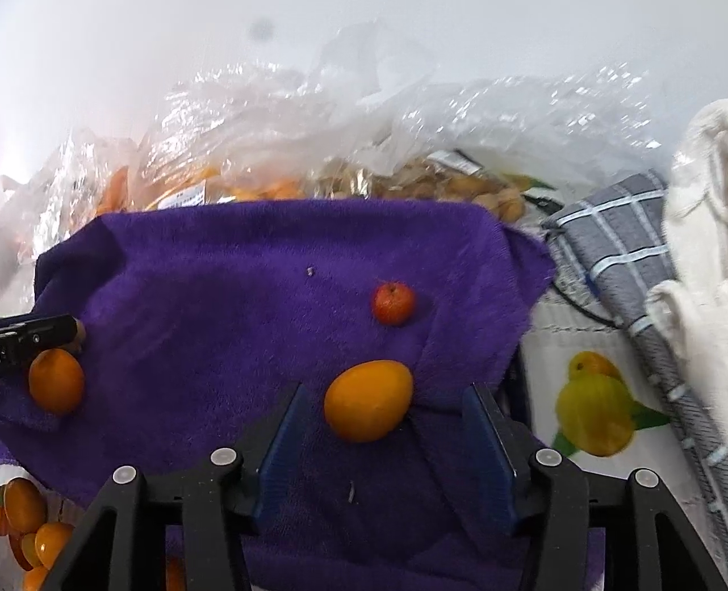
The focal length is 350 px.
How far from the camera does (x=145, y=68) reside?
0.26m

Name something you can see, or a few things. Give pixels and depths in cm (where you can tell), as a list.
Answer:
- orange fruit [57, 380]
- red fruit [392, 302]: 17.9 cm
- orange kumquat [369, 408]: 13.2 cm
- grey checked cloth [626, 273]: 16.2 cm

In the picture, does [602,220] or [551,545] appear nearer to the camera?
[551,545]

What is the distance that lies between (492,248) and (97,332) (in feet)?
0.89

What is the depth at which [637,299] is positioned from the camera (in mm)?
150

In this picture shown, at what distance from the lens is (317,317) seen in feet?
0.65

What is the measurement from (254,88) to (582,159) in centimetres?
25.6

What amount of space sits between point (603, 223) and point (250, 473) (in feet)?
0.75

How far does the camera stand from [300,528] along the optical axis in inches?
4.73

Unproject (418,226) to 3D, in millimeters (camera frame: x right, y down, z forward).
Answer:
(33, -43, 214)

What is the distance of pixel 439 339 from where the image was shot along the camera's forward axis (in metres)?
0.17

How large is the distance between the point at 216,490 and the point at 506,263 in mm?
164

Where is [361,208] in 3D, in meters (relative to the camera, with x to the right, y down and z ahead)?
(-0.002, -0.055, 0.218)

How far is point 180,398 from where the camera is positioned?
165 mm

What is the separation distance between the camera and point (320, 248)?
0.755ft

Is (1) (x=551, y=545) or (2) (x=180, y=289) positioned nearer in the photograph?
(1) (x=551, y=545)

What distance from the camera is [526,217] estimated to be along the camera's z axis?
242mm

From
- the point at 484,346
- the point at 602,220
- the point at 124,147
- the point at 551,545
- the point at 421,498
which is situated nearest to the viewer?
the point at 551,545
